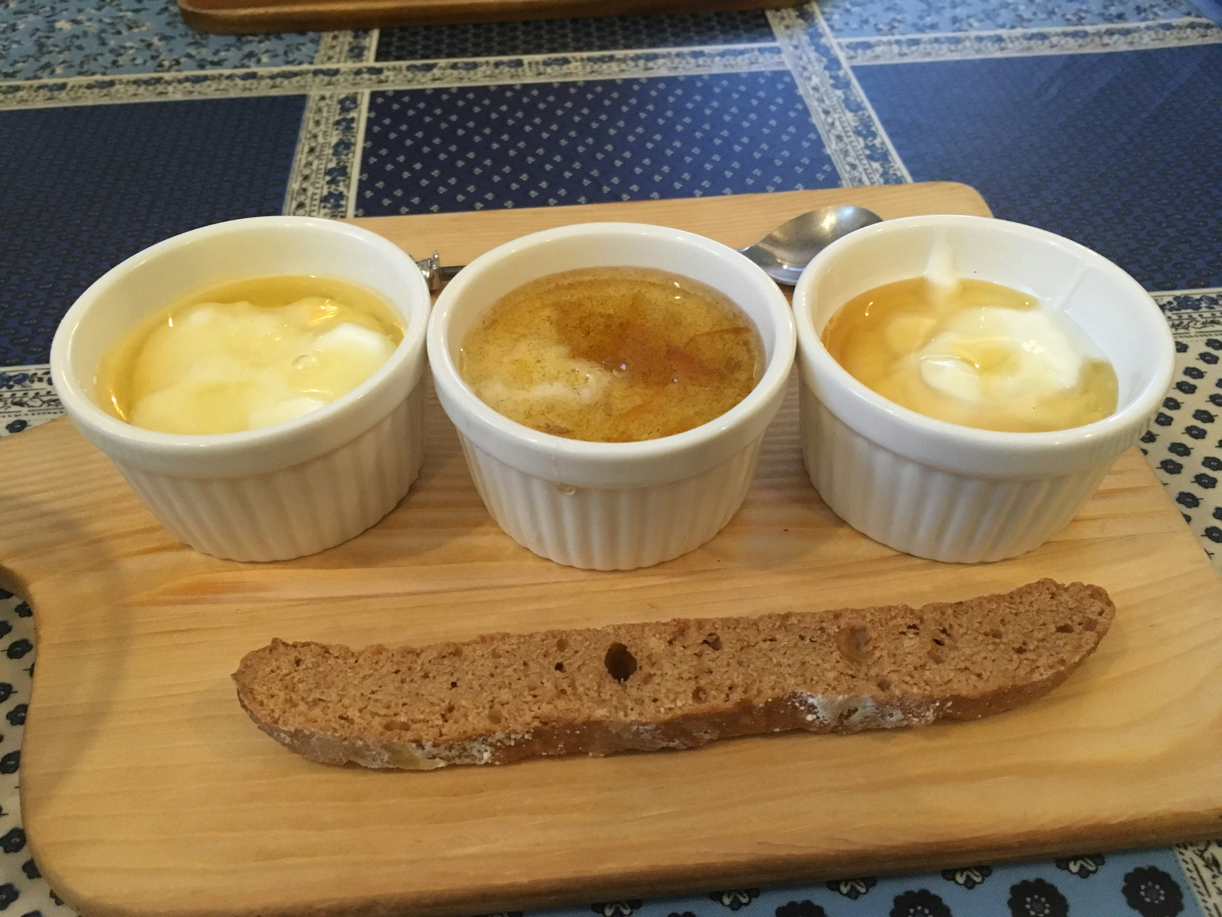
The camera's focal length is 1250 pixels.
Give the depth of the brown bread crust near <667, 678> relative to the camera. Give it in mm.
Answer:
256 millimeters.
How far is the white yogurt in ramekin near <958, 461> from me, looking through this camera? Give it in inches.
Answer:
10.4 inches.
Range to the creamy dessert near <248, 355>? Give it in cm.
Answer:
29.2 centimeters.
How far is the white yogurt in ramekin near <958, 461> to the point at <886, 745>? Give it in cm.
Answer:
6.1 centimeters.
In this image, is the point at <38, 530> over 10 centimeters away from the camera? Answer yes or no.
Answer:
Yes.
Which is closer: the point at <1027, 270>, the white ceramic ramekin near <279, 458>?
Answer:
The white ceramic ramekin near <279, 458>.
